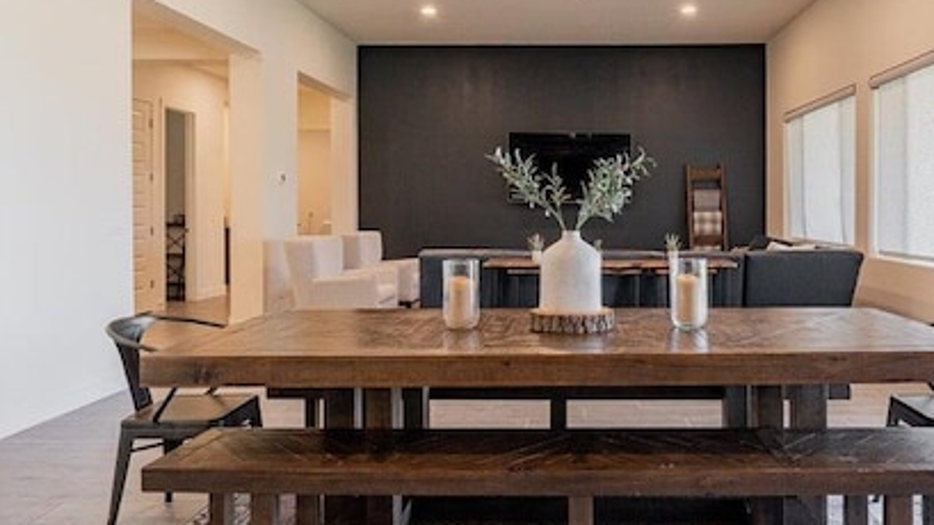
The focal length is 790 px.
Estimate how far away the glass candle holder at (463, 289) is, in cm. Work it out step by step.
Endpoints: (461, 257), (461, 330)
Actual size ≈ 22.0 cm
Size in the image = 330 - 257 = 73 px
Depth = focal length × actual size / size in the image = 790 × 22.0 / 73 = 238.1 cm
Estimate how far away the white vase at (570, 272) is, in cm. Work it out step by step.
Endpoints: (570, 230), (570, 314)
Actual size ≈ 25.2 cm
Size in the image = 314 - 230 = 84 px
Depth = focal length × actual size / size in the image = 790 × 25.2 / 84 = 237.0 cm
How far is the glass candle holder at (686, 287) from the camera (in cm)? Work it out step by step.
Endpoints: (688, 256), (688, 330)
Actual size ≈ 22.4 cm
Size in the image = 330 - 256 = 74 px
Depth = focal length × actual size / size in the image = 790 × 22.4 / 74 = 239.1 cm
